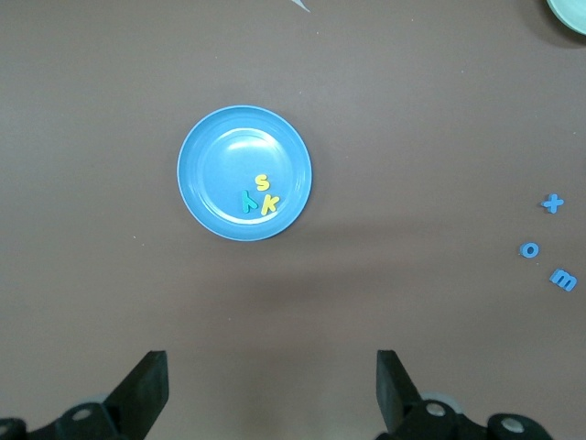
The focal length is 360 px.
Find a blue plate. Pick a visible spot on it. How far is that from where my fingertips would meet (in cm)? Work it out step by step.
Where the fingertips would meet: pixel (273, 358), depth ≈ 16.4 cm
Blue plate: pixel (211, 197), depth ≈ 54.1 cm
Ahead = object depth − fingertip depth = 54.1 − 16.4 = 37.7 cm
Right of the fingertips ≈ -11.9 cm
Down from the fingertips ≈ -10.3 cm
Total distance = √(ahead² + right² + down²) = √(37.7² + (-11.9)² + (-10.3)²) = 40.9 cm
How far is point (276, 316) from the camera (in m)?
0.583
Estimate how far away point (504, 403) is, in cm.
60.6
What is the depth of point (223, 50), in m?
0.510
